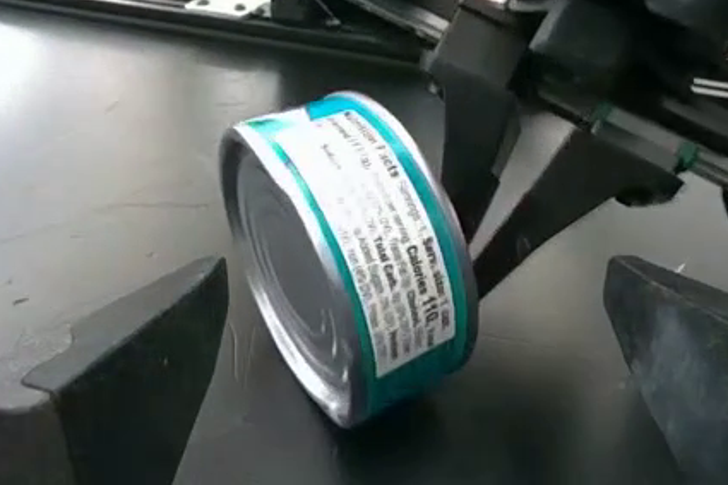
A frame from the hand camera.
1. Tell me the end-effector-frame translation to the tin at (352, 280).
left: 1.4 centimetres / down: 0.3 centimetres / forward: 0.5 centimetres
